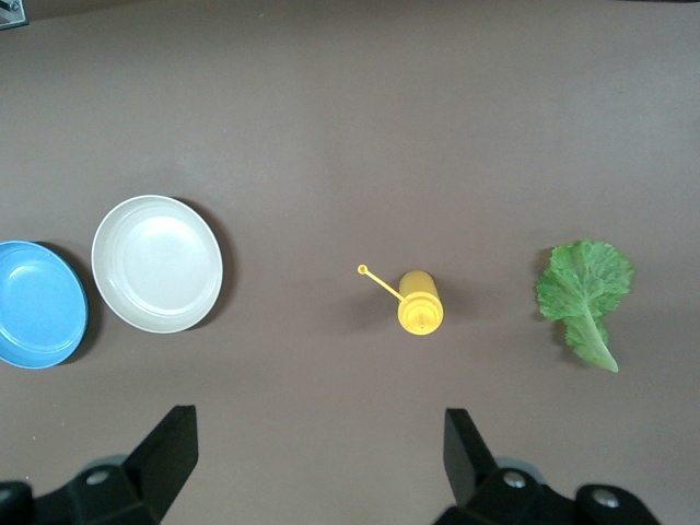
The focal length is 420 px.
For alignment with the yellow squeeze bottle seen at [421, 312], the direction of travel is right.
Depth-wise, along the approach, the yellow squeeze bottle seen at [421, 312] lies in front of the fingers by 27.1 cm.
